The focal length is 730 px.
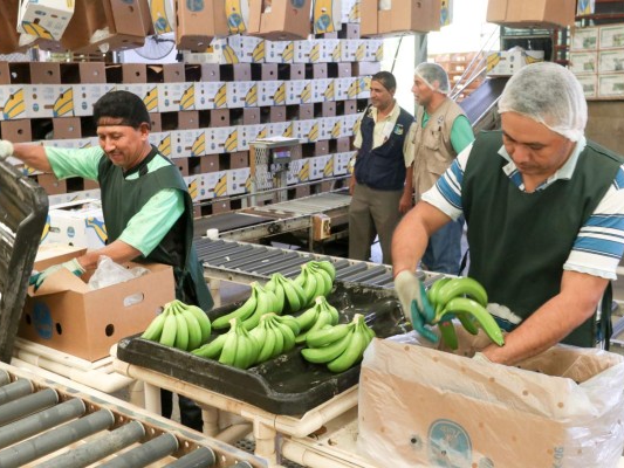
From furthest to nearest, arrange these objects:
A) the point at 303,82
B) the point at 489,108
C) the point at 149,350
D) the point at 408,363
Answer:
1. the point at 303,82
2. the point at 489,108
3. the point at 149,350
4. the point at 408,363

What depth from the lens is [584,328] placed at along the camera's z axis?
1.98m

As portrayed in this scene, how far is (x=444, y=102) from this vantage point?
5.11 metres

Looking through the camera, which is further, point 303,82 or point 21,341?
point 303,82

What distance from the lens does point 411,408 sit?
1577 millimetres

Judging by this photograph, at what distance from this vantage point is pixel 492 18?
12.7 feet

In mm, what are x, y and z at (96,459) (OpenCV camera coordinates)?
(-453, 474, 1544)

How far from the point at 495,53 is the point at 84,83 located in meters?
4.28

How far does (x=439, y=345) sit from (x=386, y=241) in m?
3.84

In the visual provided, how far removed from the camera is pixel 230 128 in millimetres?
8058

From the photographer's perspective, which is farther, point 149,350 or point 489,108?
point 489,108

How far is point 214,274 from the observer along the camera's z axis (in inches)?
164

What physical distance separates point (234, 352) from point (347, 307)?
0.60 m

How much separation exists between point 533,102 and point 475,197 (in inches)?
15.6

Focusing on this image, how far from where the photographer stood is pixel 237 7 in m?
5.20

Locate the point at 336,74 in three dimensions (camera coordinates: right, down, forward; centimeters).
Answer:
(32, -205, 942)

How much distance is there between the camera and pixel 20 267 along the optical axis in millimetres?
2033

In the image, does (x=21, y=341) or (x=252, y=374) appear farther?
(x=21, y=341)

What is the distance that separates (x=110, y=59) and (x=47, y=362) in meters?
6.73

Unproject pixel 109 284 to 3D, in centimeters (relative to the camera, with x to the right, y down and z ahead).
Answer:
(-62, 16, 224)

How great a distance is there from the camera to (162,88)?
7.38 meters

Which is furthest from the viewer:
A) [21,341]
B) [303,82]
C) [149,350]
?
[303,82]

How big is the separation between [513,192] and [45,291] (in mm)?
1379
